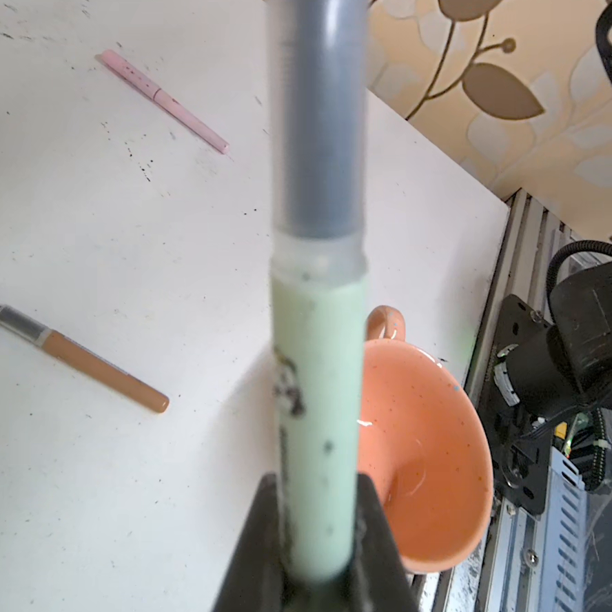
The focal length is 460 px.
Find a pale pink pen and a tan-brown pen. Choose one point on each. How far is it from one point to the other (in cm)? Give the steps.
Pale pink pen: at (122, 68), depth ~ 42.4 cm
Tan-brown pen: at (21, 323), depth ~ 27.4 cm
Gap across the image ~ 19.3 cm
Depth gap = 42.4 - 27.4 = 15.0 cm
Distance = sqrt(gap across the image**2 + depth gap**2) = sqrt(19.3**2 + 15.0**2) = 24.4 cm
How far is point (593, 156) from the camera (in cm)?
60.3
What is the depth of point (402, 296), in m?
0.435
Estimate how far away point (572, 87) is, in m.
0.573
